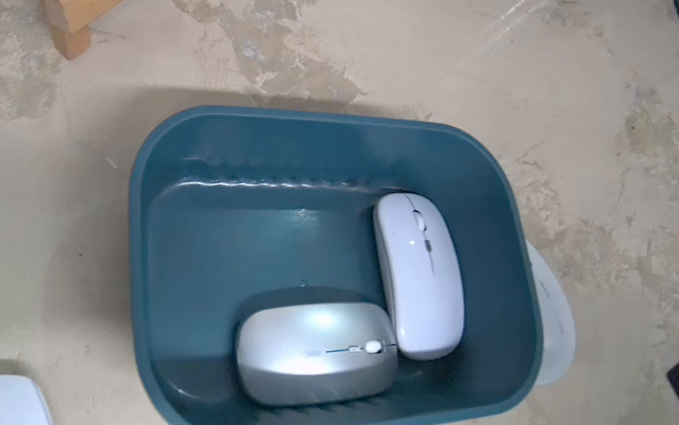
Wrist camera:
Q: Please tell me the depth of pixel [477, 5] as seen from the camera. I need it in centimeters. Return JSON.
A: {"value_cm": 47.6}
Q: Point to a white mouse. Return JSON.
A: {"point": [419, 276]}
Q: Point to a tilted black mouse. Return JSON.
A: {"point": null}
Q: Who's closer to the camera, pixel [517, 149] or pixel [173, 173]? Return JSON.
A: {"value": "pixel [173, 173]"}
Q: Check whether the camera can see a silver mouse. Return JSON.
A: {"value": true}
